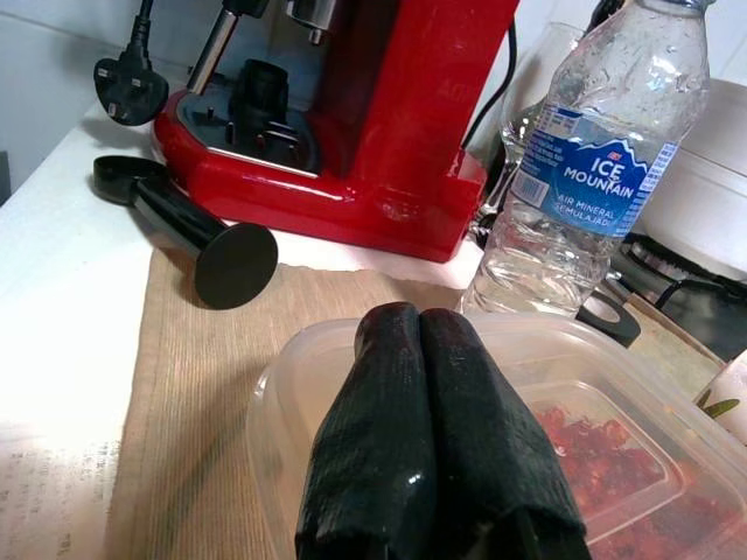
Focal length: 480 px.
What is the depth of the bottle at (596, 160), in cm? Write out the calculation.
Real span ≈ 5.9 cm
Endpoints: (537, 125), (650, 192)
Span in the image = √((650 − 537)² + (192 − 125)²) = 131 px
Depth = focal length × real span ÷ span in the image = 480 × 5.9 ÷ 131 = 21.6 cm
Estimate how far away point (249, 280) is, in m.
0.247
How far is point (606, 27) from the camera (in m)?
0.215
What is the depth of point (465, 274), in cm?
39.0
